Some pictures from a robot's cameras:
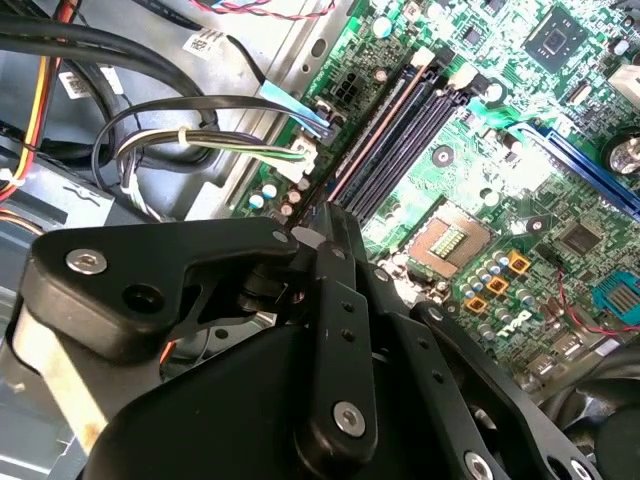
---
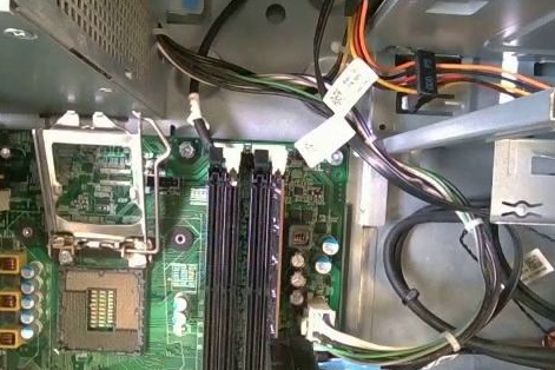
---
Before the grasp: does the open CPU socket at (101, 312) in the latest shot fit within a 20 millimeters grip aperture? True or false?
False.
